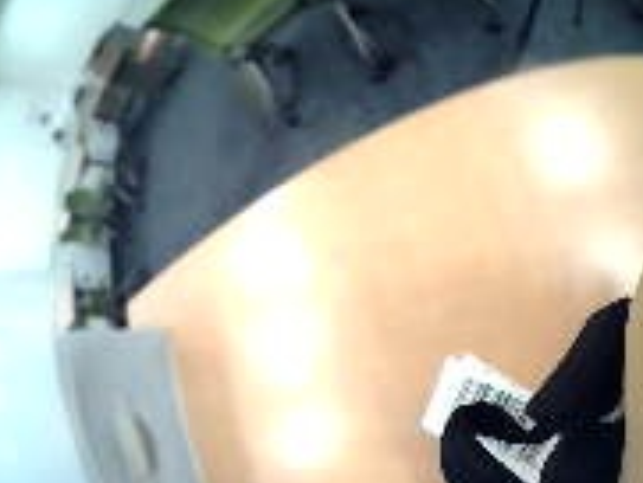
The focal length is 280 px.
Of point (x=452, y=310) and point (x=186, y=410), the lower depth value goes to point (x=452, y=310).
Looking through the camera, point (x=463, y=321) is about 17.4 centimeters away.
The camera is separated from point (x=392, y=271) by 20.7 centimeters.
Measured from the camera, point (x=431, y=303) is 18.8 centimeters away.
